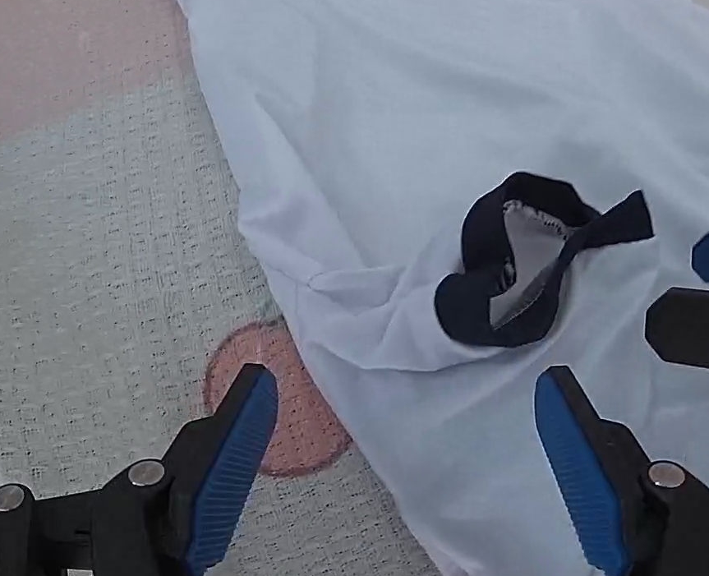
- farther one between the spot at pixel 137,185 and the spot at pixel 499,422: the spot at pixel 137,185
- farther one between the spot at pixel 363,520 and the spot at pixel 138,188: the spot at pixel 138,188
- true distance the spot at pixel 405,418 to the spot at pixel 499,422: 3.0 cm
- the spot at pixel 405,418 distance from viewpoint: 15.3 cm
